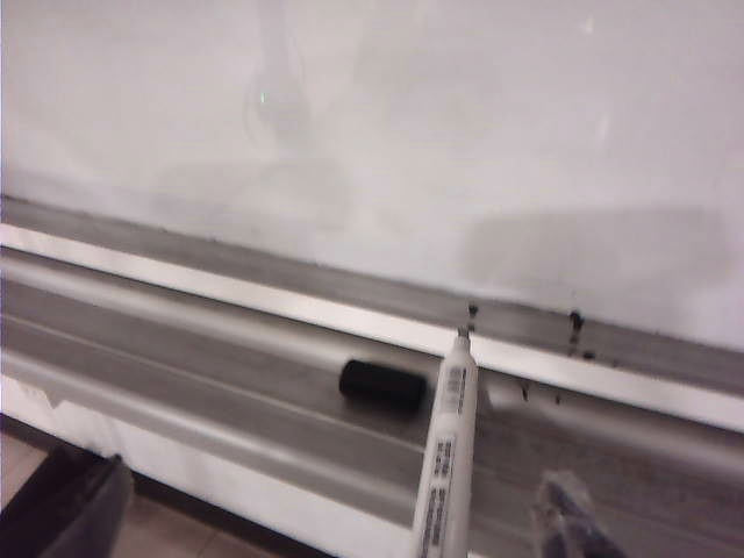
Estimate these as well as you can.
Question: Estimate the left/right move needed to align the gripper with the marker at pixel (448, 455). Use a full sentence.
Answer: Relative to the jaws, the side-to-side position of the marker at pixel (448, 455) is 3.0 cm right.

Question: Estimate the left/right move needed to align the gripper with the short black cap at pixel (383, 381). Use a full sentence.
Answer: Relative to the jaws, the side-to-side position of the short black cap at pixel (383, 381) is 1.1 cm right.

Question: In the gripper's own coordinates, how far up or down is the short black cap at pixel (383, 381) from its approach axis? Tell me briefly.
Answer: Shift 3.5 cm down.

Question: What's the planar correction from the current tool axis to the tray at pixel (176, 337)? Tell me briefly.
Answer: Move 8.5 cm left and 4.2 cm down.

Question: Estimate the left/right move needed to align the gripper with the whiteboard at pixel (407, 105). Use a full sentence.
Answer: Relative to the jaws, the side-to-side position of the whiteboard at pixel (407, 105) is 1.9 cm right.

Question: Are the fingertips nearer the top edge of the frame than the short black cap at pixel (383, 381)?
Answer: No.

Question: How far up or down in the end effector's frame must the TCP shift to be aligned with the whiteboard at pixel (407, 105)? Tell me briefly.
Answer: The gripper should go 6.7 cm up.

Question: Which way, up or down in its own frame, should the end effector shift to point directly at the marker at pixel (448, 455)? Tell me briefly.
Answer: You'd move down.

